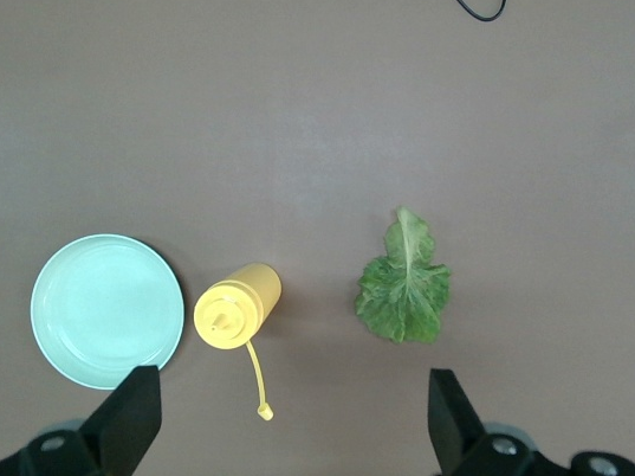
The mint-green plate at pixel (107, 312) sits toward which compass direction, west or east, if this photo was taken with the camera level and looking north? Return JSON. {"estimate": "west"}
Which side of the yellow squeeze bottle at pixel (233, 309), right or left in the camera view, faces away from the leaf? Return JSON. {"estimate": "left"}
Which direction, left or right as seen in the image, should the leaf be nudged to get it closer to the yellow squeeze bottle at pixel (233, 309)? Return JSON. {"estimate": "left"}
